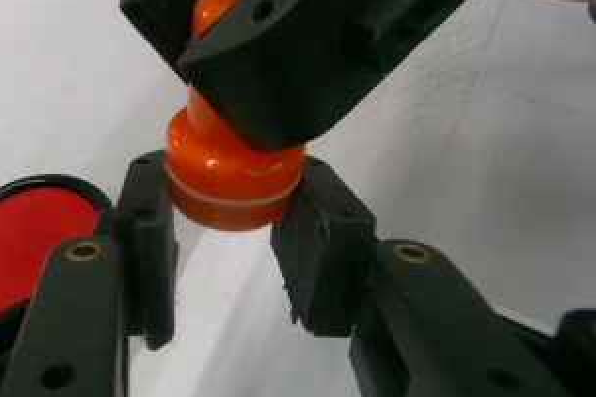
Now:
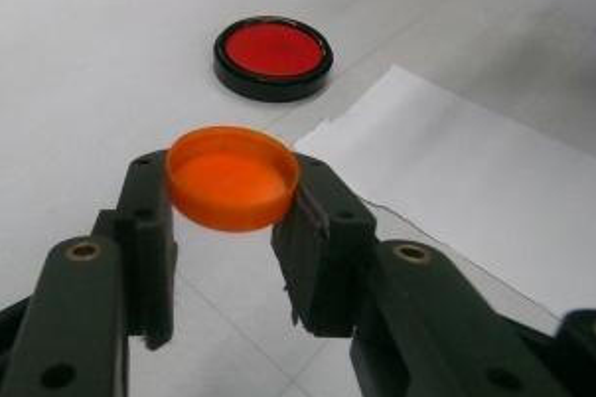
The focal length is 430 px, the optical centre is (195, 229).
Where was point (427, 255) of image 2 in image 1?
on the gripper
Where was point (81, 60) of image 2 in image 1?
out of view
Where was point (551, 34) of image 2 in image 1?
[426, 69]
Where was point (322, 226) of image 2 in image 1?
on the gripper
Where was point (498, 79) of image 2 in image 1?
[368, 182]
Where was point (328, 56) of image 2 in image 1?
hidden
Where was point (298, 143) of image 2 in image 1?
out of view
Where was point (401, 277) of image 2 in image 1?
on the gripper
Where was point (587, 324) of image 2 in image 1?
on the gripper
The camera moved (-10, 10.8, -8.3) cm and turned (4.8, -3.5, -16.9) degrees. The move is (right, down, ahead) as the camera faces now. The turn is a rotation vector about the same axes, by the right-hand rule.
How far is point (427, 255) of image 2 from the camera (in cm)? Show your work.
In image 1: it moves with the camera, so can't triangulate
Estimated depth: about 7.3 cm
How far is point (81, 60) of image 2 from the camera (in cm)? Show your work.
In image 1: out of view, so can't triangulate
Estimated depth: about 26.0 cm
